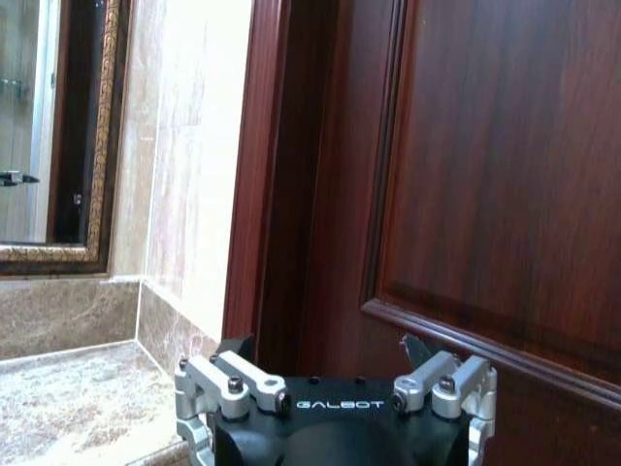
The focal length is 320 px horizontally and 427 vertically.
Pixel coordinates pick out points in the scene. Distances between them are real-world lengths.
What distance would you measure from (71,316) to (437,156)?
78.2 centimetres

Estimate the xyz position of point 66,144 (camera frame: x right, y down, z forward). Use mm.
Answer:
(-1184, -330, 1493)

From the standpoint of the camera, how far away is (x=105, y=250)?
723mm

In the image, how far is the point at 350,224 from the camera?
0.514m

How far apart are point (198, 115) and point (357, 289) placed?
445 millimetres

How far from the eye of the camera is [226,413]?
118 millimetres

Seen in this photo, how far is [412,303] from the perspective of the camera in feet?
1.451

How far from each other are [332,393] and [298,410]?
0.054 feet

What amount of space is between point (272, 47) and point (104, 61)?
17.04 inches

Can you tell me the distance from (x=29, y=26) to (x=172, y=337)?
2.159 meters

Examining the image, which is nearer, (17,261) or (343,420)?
(343,420)

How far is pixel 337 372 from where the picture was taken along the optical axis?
1.692 ft

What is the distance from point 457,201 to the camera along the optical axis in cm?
40.7

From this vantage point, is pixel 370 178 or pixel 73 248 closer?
pixel 370 178

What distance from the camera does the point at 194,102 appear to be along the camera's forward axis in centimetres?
68.7

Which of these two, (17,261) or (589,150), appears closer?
(589,150)

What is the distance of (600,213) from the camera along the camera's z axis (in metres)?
0.314

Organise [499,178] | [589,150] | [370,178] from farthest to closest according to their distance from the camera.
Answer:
[370,178] > [499,178] > [589,150]

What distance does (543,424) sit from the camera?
33.3 centimetres

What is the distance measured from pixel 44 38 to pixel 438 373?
2.411 meters

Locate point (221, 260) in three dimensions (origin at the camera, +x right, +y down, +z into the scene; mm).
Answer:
(-170, 34, 583)

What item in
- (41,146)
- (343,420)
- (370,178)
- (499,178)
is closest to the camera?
(343,420)

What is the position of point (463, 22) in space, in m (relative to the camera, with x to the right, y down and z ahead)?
(0.198, -0.211, 0.412)
